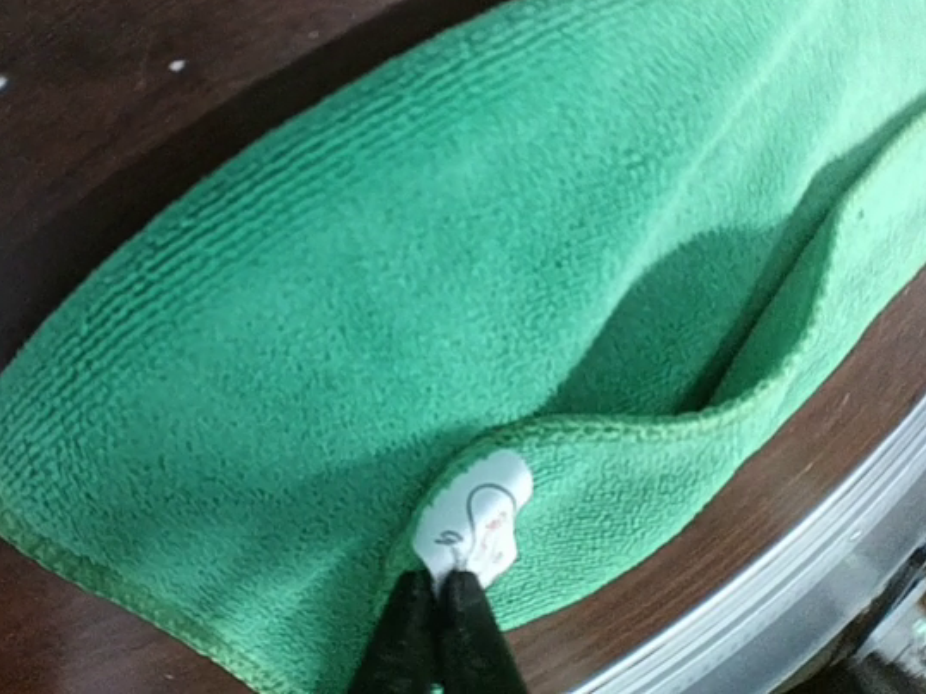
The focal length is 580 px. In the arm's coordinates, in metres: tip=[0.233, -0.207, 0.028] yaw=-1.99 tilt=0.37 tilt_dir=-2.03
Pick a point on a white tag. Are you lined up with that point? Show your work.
White tag: at (469, 529)
Going straight down, the gripper lands at: (395, 509)
Gap right in the picture ≈ 0.007 m
Gap up in the picture ≈ 0.013 m (measured in the arm's xy plane; from this camera angle, the point appears below the landing spot)
Picture right, in the arm's axes = (cos(yaw), sin(yaw)) = (cos(-1.99), sin(-1.99)) = (-0.407, -0.913)
Picture up, in the arm's axes = (-sin(yaw), cos(yaw)) = (0.913, -0.407)
Move = gap right * picture right + gap up * picture up = 0.007 * (-0.407, -0.913) + 0.013 * (0.913, -0.407) = (0.009, -0.012) m
Target = tip + move = (0.233, -0.207) + (0.009, -0.012) = (0.242, -0.219) m
Length of the move = sqrt(0.009^2 + (-0.012)^2) = 0.015 m
Lined up (within 0.02 m)? 0.015 < 0.02, so yes
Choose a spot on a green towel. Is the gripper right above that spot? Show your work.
Green towel: at (601, 224)
Going straight down, the gripper lands at: (395, 509)
Gap right in the picture ≈ 0.031 m
Gap up in the picture ≈ 0.061 m
Picture right, in the arm's axes = (cos(yaw), sin(yaw)) = (cos(-1.99), sin(-1.99)) = (-0.407, -0.913)
Picture up, in the arm's axes = (-sin(yaw), cos(yaw)) = (0.913, -0.407)
Move = gap right * picture right + gap up * picture up = 0.031 * (-0.407, -0.913) + 0.061 * (0.913, -0.407) = (0.043, -0.053) m
Target = tip + move = (0.233, -0.207) + (0.043, -0.053) = (0.276, -0.260) m
Length of the move = sqrt(0.043^2 + (-0.053)^2) = 0.068 m
Lined up (within 0.02 m)? 0.068 >= 0.02, so no
